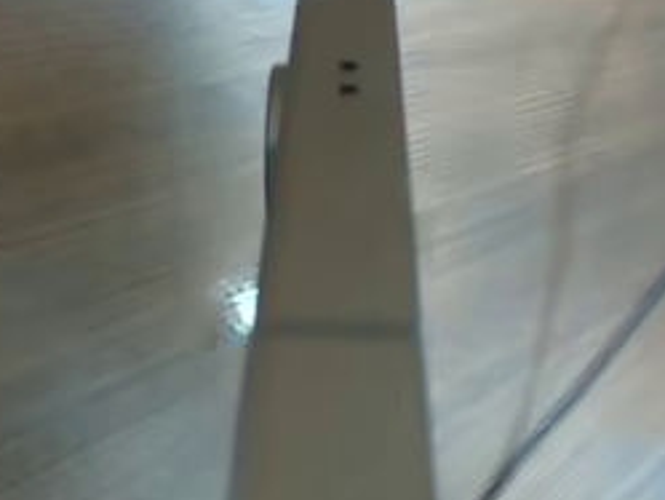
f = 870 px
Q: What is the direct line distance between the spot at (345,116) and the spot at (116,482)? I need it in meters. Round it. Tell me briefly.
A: Straight line: 0.13 m.
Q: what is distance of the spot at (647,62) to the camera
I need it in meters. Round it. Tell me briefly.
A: 0.34 m or so.
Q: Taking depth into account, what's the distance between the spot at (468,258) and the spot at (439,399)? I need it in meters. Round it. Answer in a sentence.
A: My estimate is 0.05 m.
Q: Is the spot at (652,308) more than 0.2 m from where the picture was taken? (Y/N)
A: Y
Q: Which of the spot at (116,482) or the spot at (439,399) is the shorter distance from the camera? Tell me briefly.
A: The spot at (116,482), by the look of it.
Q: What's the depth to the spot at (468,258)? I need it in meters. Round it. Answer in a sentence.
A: It's 0.28 m away.
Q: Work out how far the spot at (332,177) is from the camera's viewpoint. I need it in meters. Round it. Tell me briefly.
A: 0.09 m from the camera.
